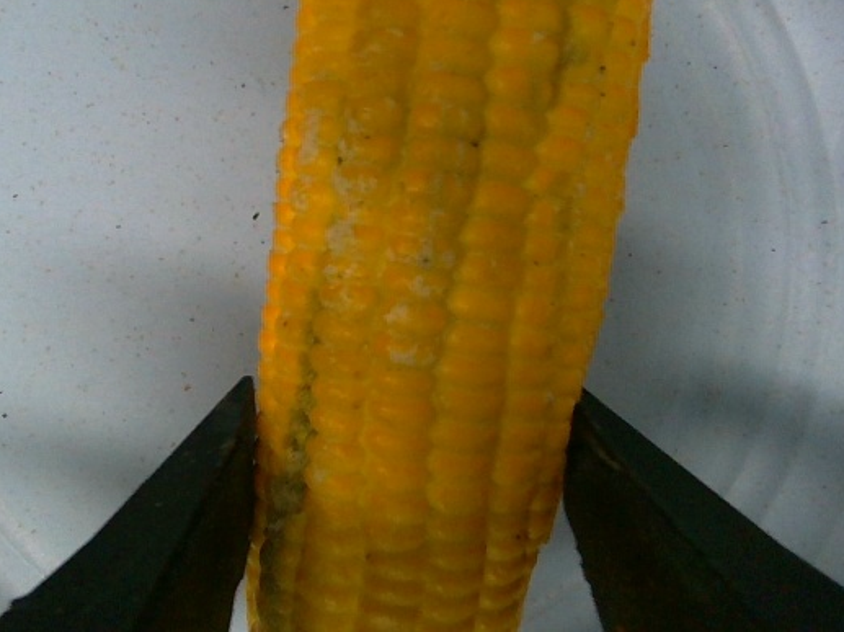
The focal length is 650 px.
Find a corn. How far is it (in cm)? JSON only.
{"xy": [474, 18], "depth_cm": 7.1}
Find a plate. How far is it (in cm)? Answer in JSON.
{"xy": [53, 35], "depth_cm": 11.5}
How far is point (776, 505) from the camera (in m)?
0.118
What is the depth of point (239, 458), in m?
0.082
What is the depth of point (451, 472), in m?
0.079
